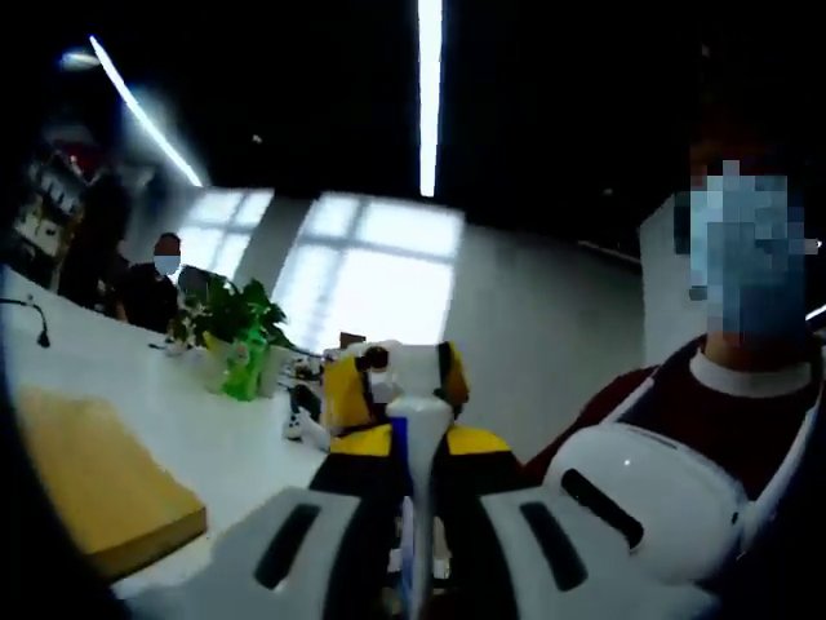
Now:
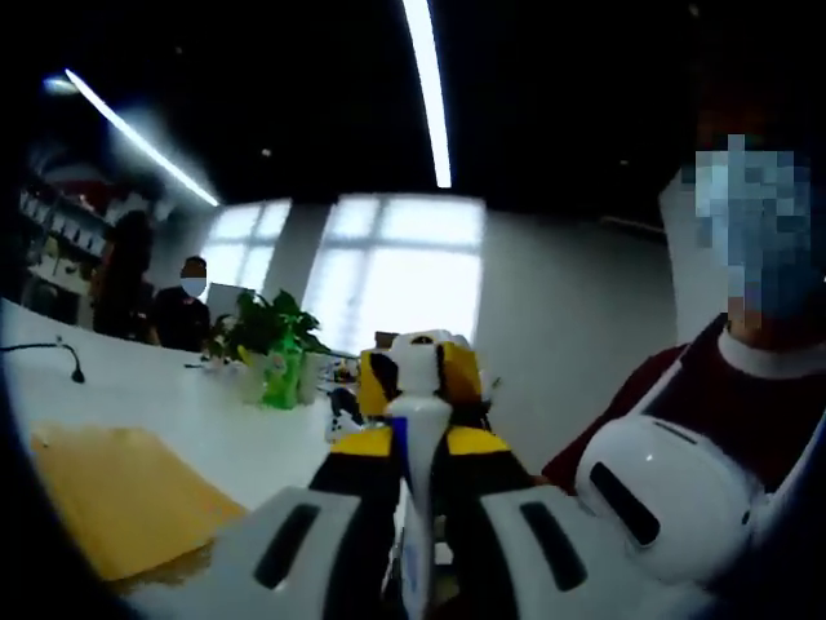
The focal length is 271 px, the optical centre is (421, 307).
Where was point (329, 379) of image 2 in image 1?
[290, 375]
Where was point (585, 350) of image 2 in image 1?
[550, 370]
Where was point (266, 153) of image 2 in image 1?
[257, 139]
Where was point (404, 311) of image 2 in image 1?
[372, 315]
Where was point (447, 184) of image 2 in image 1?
[430, 192]
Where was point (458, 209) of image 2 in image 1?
[437, 219]
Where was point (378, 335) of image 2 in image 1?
[343, 335]
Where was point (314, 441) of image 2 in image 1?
[271, 436]
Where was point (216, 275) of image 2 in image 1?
[190, 257]
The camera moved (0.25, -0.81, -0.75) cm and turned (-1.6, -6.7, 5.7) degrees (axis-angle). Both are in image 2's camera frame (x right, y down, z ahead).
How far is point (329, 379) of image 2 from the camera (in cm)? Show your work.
Match in image 1: (290, 375)
Lens distortion: too large to triangulate
Depth: about 115.2 cm
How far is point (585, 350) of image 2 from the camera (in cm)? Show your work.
Match in image 1: (550, 370)
Lens distortion: too large to triangulate
Depth: about 211.0 cm
